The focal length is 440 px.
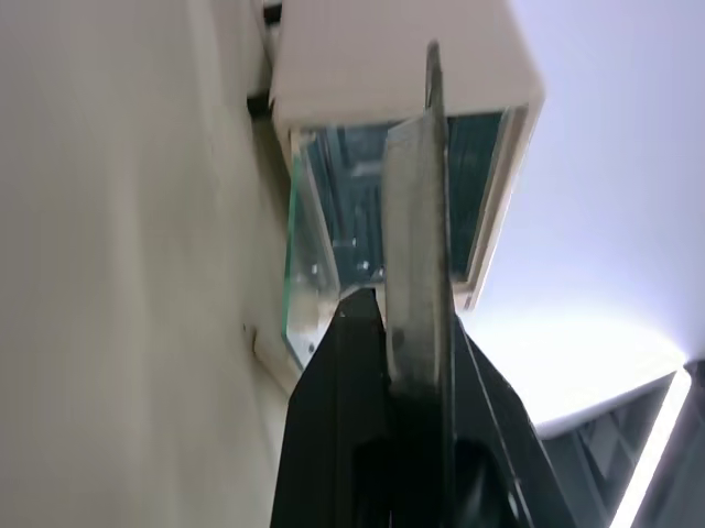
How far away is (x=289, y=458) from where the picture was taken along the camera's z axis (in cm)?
5.9

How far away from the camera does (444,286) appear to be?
0.057 m

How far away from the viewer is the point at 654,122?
0.768m

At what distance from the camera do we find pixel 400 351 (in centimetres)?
6.4

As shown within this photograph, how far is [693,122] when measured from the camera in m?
0.767

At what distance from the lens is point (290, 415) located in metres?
0.062
